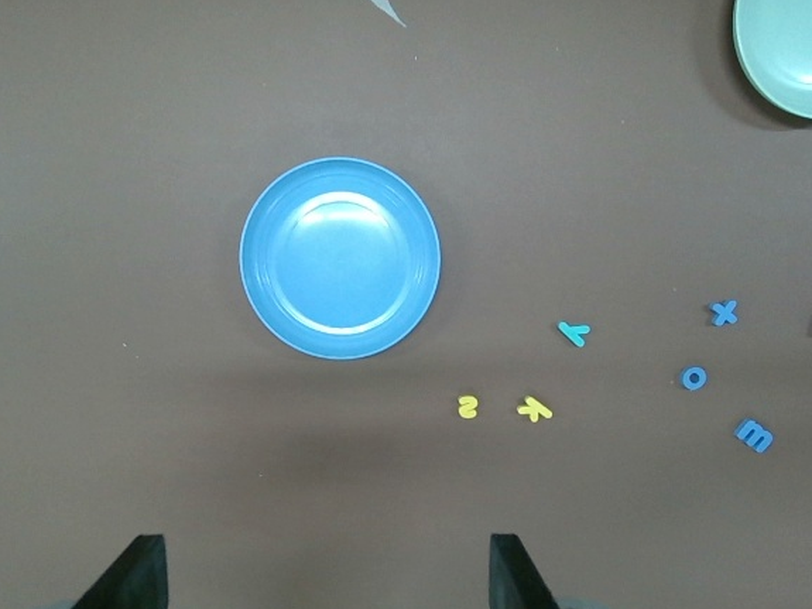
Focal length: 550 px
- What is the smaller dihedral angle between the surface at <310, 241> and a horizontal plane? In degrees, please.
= 1
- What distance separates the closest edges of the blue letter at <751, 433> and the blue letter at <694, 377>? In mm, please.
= 63
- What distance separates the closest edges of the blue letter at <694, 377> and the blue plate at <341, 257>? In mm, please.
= 282
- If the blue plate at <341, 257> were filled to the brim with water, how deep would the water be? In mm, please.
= 17
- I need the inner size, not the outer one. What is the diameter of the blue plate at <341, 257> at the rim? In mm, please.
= 185
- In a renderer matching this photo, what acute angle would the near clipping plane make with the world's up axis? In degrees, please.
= 83
